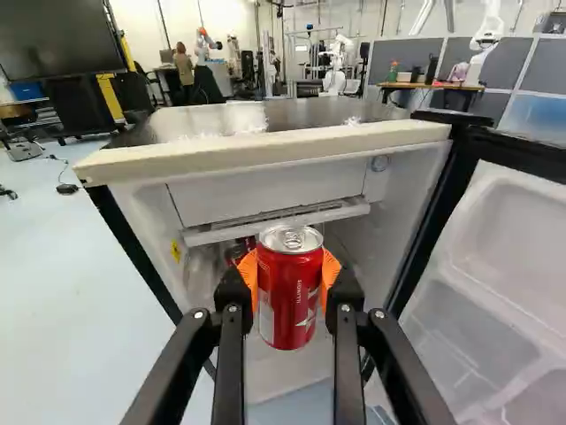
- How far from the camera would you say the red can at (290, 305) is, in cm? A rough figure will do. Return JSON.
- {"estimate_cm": 17}
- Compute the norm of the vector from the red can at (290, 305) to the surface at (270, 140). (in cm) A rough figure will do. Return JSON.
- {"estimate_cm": 17}
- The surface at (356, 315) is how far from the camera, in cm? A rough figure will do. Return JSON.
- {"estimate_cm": 13}
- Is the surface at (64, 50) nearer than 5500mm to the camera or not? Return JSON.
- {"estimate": true}
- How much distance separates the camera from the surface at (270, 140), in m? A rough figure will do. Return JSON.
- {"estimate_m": 0.24}
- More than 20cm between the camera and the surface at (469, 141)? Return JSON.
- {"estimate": true}
